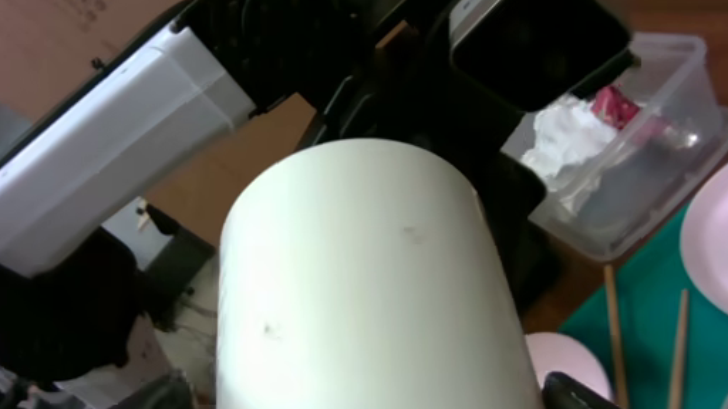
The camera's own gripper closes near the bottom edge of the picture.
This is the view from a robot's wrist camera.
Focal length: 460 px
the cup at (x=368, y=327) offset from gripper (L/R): right: 1 millimetre
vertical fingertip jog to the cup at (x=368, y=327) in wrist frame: up: 22 millimetres
